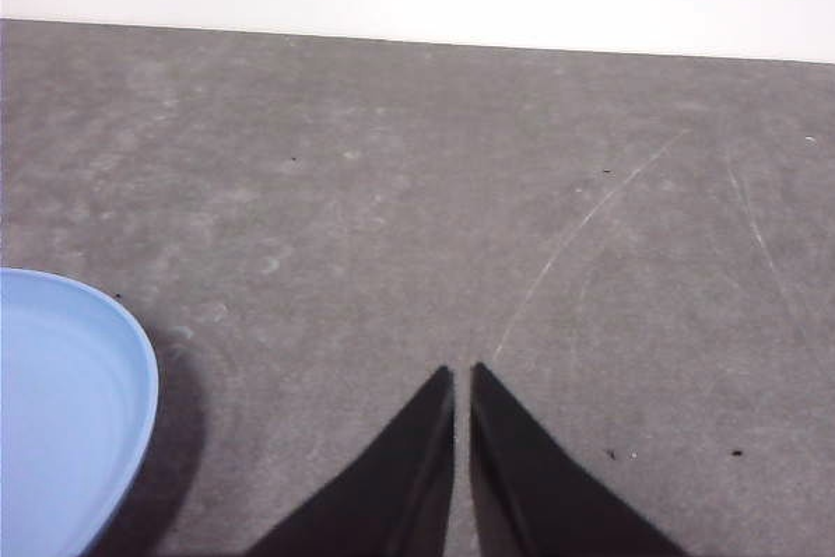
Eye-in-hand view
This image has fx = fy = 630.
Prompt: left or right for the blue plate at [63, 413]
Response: Left.

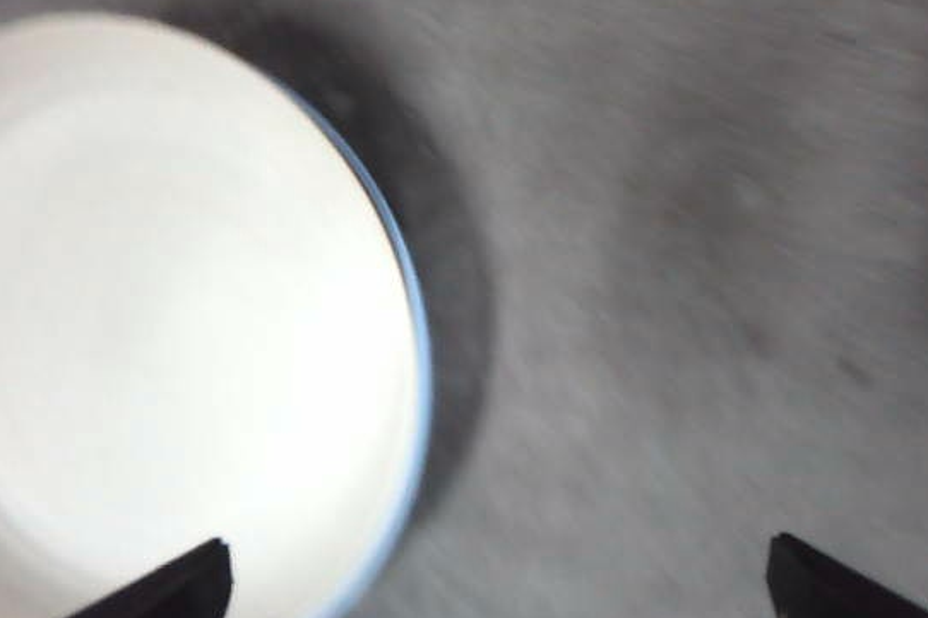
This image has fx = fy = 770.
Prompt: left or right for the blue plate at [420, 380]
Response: Left.

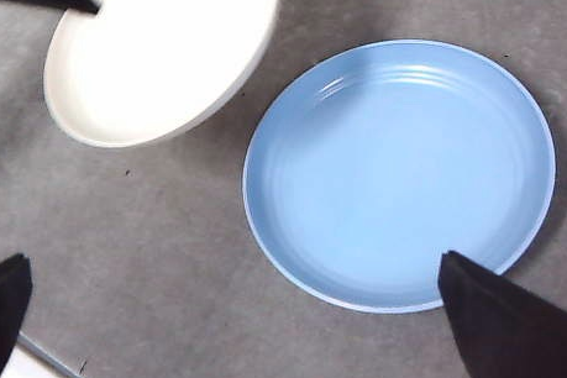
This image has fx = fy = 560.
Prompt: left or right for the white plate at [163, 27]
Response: Left.

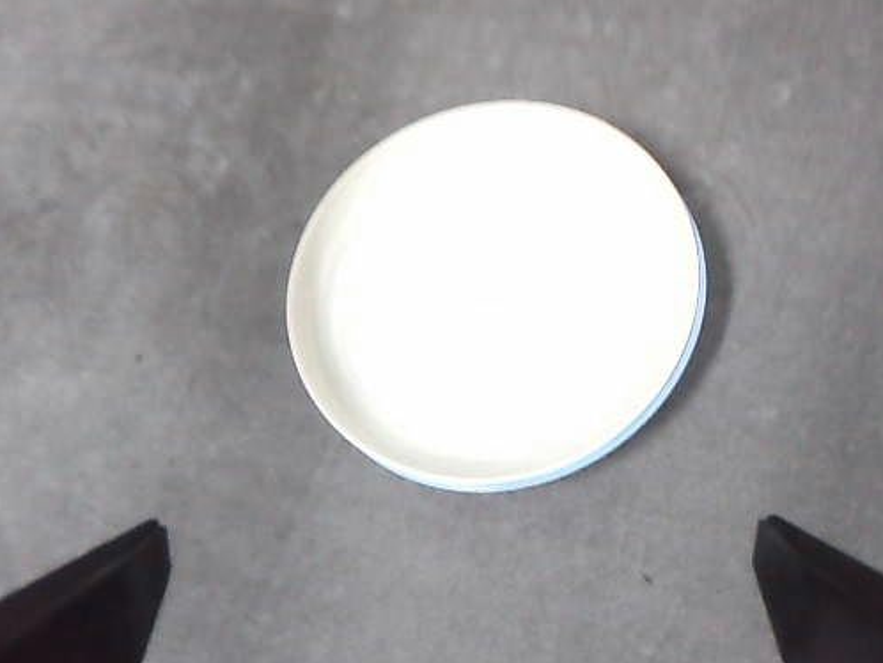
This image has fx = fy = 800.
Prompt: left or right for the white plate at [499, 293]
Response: Right.

